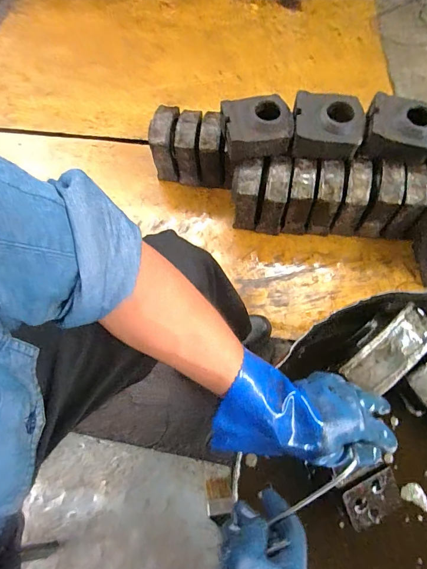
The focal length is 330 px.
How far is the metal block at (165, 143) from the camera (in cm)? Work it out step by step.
Edges: (164, 105), (162, 181)
True size ≈ 24.7 cm
Apparent size = √((164 - 162)² + (181 - 105)²) = 76 px
Depth = focal length × true size / apparent size = 330 × 24.7 / 76 = 107.2 cm
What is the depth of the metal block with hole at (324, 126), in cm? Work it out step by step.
Edges: (294, 126), (365, 126)
True size ≈ 19.4 cm
Apparent size = 365 - 294 = 71 px
Depth = focal length × true size / apparent size = 330 × 19.4 / 71 = 90.2 cm
